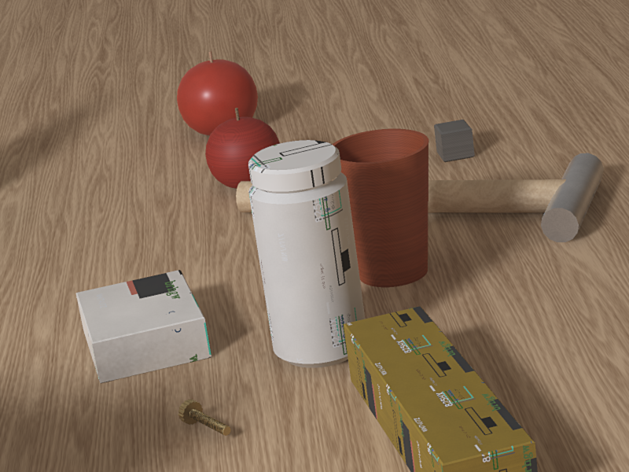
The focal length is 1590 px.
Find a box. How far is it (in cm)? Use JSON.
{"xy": [143, 326], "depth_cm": 101.7}
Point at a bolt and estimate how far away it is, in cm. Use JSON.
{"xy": [196, 414], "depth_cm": 94.1}
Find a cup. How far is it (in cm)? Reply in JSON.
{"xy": [388, 203], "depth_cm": 106.5}
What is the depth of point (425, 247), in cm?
109.9
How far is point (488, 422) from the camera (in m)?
0.824
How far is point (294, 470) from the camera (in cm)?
88.4
